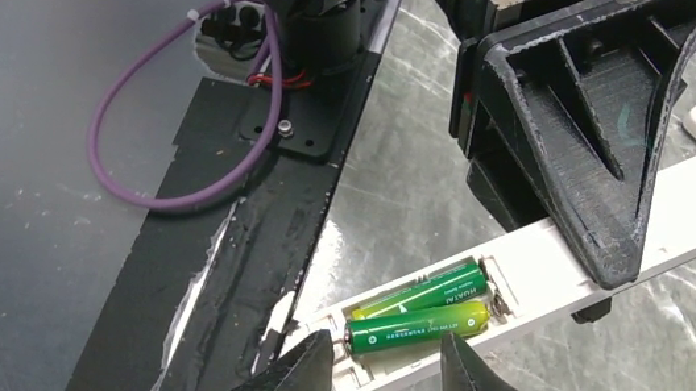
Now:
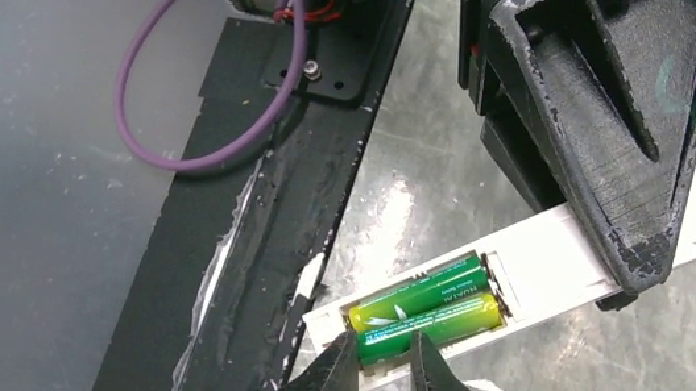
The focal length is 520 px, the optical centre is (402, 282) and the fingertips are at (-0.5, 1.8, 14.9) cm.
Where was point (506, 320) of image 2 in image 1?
[506, 318]
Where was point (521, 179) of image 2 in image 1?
[502, 205]
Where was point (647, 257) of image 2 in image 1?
[619, 257]
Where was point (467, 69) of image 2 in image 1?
[458, 114]
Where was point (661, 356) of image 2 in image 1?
[590, 380]
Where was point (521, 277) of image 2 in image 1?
[517, 279]
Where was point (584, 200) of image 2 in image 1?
[564, 208]
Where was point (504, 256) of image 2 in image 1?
[500, 260]
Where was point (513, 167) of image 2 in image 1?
[495, 196]
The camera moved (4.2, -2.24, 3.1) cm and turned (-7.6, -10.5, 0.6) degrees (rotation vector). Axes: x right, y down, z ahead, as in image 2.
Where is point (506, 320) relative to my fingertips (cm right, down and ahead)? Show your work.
Same point in image 1: (506, 318)
Lens distortion: small
Without the rotation = (506, 318) rotated by (7.6, 10.5, -0.6) degrees = (610, 247)
Disparity in x = 610 - 506 = 104 px
Pixels from centre = 610 - 402 = 208 px
Depth = (focal length * move right - pixels from centre * move ahead) / disparity = (520 * 4.2 - 208 * 3.1) / 104 = (2184 - 644.8) / 104 = 1539.2 / 104 = 14.8 cm
Right of the camera = (x - centre x) * depth / focal length = (506 - 402) * 14.8 / 520 = 3.0 cm
Down from the camera = (y - centre y) * depth / focal length = (320 - 282) * 14.8 / 520 = 1.1 cm
Offset = (right, down, depth) - fingertips = (3.0, 1.1, 14.8) - (-0.5, 1.8, 14.9) = (3.5, -0.7, -0.1) cm
Would closing now pinch that exact spot? maybe
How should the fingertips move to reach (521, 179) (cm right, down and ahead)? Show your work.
Same point in image 1: (502, 205)
Lens distortion: small
Without the rotation = (502, 205) rotated by (7.6, 10.5, -0.6) degrees = (609, 124)
Disparity in x = 609 - 521 = 88 px
Pixels from centre = 609 - 402 = 207 px
Depth = (focal length * move right - pixels from centre * move ahead) / disparity = (520 * 4.2 - 207 * 3.1) / 88 = (2184 - 641.7) / 88 = 1542.3 / 88 = 17.5 cm
Right of the camera = (x - centre x) * depth / focal length = (521 - 402) * 17.5 / 520 = 4.0 cm
Down from the camera = (y - centre y) * depth / focal length = (179 - 282) * 17.5 / 520 = -3.5 cm
Offset = (right, down, depth) - fingertips = (4.0, -3.5, 17.5) - (-0.5, 1.8, 14.9) = (4.5, -5.3, 2.6) cm
Would closing now pinch that exact spot? no
